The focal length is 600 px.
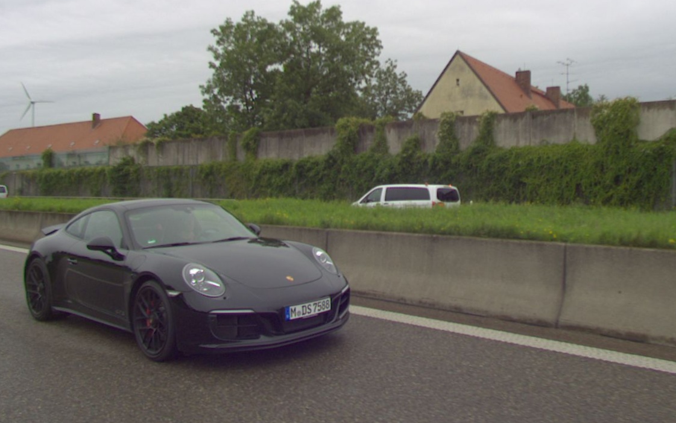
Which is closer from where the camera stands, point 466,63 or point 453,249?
point 453,249

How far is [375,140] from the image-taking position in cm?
3971

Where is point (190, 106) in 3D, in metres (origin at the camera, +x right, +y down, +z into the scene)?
(-17.61, -12.23, 72.71)

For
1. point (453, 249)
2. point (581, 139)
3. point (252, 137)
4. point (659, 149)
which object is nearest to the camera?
point (453, 249)

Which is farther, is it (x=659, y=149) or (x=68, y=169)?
(x=68, y=169)

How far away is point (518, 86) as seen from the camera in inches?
2020

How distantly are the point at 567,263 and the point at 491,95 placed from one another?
1491 inches

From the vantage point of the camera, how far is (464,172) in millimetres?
34641

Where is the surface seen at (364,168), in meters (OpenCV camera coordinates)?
(1.77, -2.79, 39.58)

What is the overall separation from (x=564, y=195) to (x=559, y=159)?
189cm

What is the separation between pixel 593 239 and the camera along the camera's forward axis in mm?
6132

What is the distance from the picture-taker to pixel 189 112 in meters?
71.1

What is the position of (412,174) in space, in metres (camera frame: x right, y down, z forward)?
(4.67, -2.22, 37.27)

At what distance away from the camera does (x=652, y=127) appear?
94.8 feet

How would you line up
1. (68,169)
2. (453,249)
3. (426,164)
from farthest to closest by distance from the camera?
1. (68,169)
2. (426,164)
3. (453,249)

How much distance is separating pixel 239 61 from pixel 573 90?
4688 cm

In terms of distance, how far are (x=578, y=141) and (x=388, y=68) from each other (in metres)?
39.5

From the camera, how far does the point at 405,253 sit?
7456 millimetres

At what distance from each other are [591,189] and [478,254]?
26022 mm

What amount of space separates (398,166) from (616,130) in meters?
13.2

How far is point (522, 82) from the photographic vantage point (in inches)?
2013

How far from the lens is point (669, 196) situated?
28.0 meters

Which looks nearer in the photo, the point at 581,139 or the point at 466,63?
the point at 581,139
